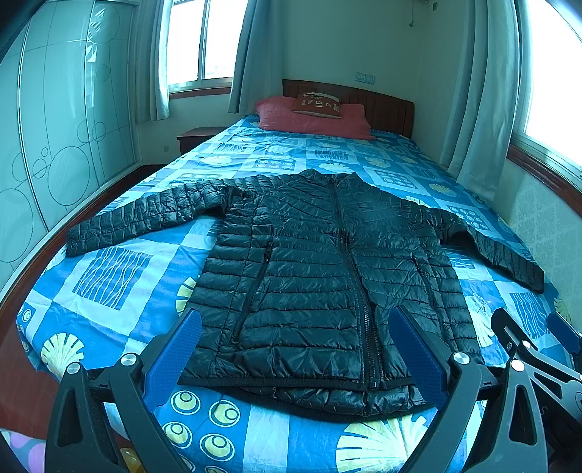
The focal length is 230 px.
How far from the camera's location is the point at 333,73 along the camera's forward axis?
156.0 centimetres

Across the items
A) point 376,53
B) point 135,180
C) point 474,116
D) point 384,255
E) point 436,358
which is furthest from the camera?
point 135,180

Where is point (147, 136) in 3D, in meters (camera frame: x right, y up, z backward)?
(-1.511, 1.072, -1.950)

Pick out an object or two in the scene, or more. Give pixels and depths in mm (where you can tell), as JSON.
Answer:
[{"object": "bed", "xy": [115, 272], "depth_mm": 352}, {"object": "red pillow", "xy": [312, 119], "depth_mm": 1439}, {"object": "nightstand", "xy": [199, 138], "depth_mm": 1651}, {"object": "wardrobe", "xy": [58, 124]}, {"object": "black quilted puffer jacket", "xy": [312, 265], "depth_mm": 393}]

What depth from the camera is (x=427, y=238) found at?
505mm

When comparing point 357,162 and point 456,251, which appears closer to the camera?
point 456,251

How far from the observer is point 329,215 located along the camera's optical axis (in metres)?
0.550

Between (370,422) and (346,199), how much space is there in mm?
550

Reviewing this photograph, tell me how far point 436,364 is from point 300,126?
156.8 cm

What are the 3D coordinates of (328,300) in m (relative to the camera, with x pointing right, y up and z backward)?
(0.053, -0.091, -0.322)

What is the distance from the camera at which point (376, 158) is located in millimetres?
1076

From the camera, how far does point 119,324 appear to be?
0.885ft

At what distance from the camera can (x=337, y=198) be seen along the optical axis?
631 millimetres

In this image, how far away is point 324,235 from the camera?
474 millimetres

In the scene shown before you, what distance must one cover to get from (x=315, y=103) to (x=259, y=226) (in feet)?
4.431

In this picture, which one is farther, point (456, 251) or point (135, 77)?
point (135, 77)

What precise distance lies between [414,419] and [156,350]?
0.299 metres

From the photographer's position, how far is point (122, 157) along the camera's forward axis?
1856 millimetres
